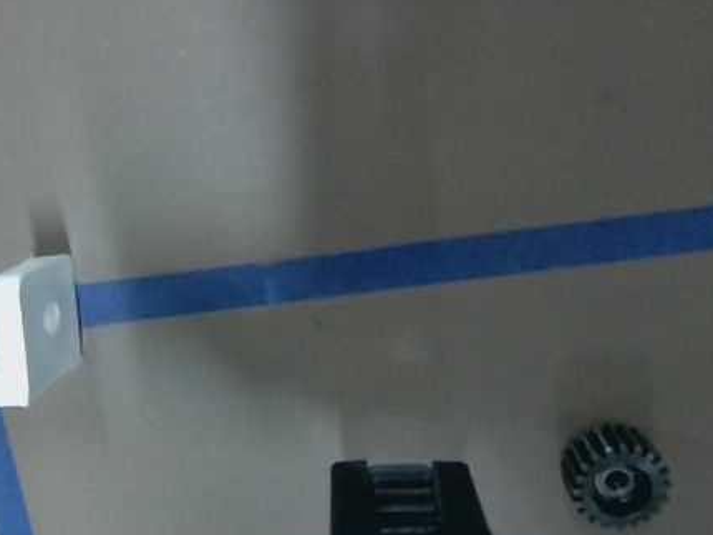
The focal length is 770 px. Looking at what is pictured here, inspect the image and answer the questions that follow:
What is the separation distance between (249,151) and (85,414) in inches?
2.87

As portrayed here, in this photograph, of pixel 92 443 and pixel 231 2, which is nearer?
pixel 231 2

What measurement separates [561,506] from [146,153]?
0.409ft

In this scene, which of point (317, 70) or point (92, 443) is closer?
point (317, 70)

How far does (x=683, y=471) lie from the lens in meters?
0.182

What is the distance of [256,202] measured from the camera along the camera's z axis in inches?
6.47

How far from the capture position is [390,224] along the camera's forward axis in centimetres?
16.6

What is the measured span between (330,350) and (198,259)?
3.6cm

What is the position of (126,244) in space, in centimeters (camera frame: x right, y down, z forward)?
(-5.0, -0.5, 16.7)

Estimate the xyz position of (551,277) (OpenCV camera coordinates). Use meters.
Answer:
(0.042, 0.002, 0.169)

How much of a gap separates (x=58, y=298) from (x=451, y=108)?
92 millimetres

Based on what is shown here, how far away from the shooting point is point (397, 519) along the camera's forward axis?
0.144 meters

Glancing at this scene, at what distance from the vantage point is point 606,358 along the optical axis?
0.174 m

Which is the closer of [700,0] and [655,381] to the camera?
[700,0]

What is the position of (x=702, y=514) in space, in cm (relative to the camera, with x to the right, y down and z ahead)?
(8.1, 5.8, 18.5)

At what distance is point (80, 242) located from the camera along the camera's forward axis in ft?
0.546

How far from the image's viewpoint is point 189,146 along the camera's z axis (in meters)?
0.161

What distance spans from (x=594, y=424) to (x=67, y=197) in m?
0.128

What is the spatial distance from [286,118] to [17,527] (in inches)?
4.65

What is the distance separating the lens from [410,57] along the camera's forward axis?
0.512 ft

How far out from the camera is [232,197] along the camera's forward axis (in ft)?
0.538
